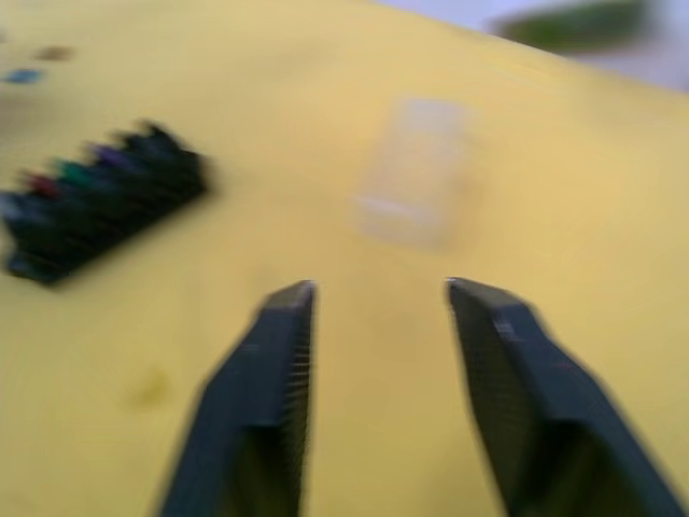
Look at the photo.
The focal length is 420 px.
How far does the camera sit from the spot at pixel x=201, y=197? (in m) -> 0.227
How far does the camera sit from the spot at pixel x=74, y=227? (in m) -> 0.196
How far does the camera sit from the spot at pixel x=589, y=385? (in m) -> 0.062
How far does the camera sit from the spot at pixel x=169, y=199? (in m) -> 0.220
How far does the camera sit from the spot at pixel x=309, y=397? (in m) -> 0.076
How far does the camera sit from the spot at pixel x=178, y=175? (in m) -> 0.219
